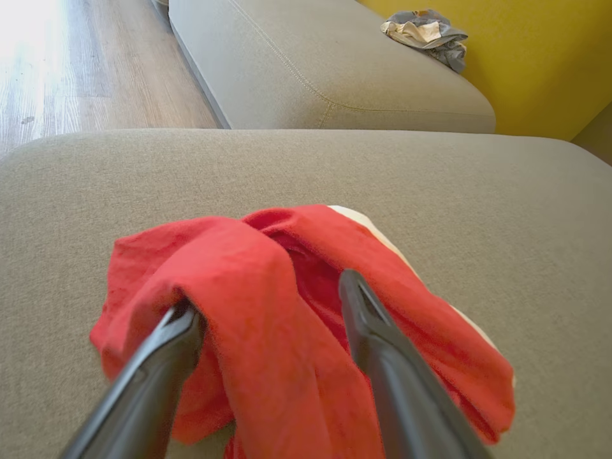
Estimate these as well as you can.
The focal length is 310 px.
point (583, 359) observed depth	261 mm.
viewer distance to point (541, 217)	396 mm.
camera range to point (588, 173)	563 mm.
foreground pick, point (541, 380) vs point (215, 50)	Point (541, 380).
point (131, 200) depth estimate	235 mm.
